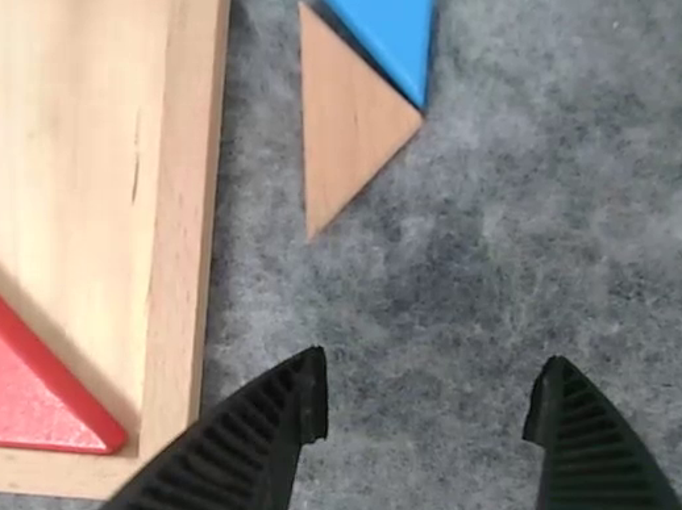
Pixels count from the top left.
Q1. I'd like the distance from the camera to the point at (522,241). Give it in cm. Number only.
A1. 13.1

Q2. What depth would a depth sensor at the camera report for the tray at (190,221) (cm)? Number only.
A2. 12.3

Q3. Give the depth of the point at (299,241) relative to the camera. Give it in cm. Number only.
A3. 13.2

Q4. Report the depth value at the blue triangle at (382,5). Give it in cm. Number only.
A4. 12.1

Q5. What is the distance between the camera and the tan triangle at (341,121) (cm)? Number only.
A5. 12.2

